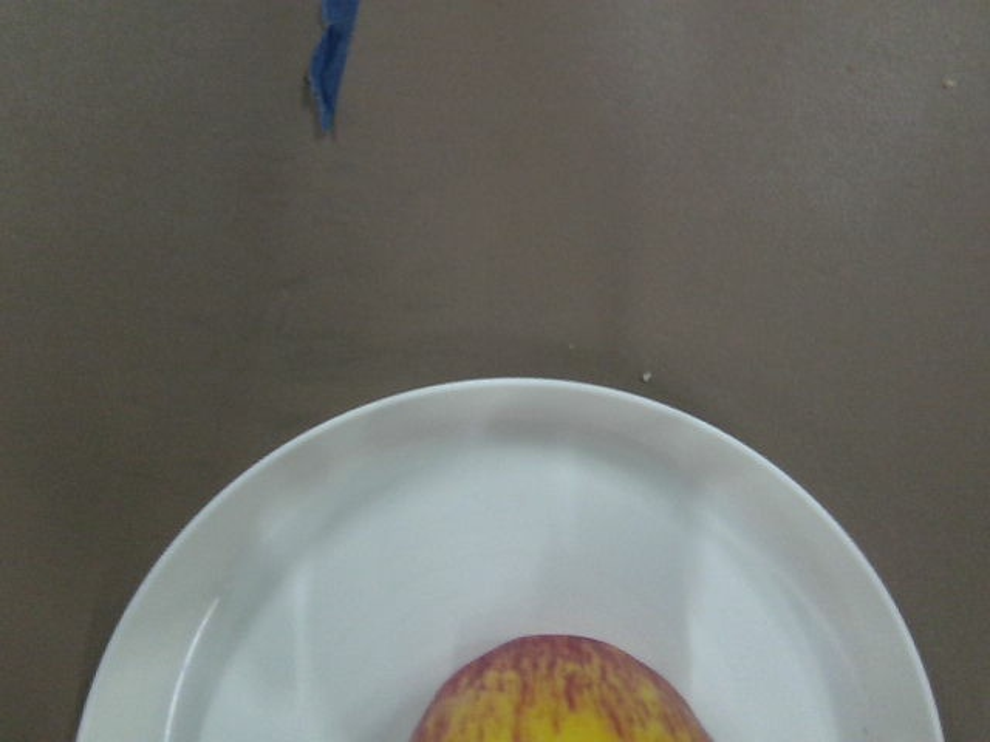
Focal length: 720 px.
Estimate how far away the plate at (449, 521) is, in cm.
15.5
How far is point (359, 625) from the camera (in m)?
0.167
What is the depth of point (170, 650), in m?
0.158
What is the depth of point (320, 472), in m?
0.160
